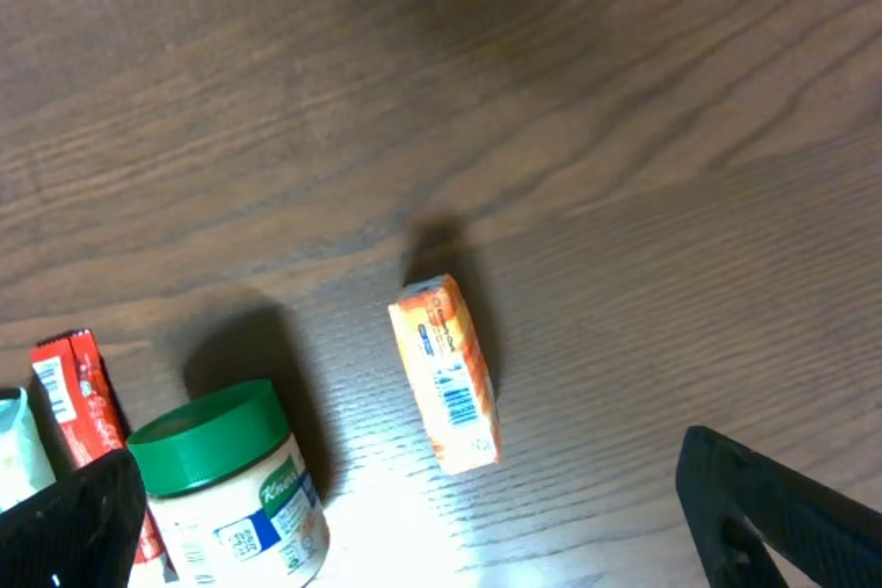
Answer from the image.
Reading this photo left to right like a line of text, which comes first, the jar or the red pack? The red pack
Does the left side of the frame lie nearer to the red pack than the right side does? Yes
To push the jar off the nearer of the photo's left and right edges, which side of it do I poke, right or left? Right
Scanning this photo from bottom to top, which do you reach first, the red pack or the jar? The jar
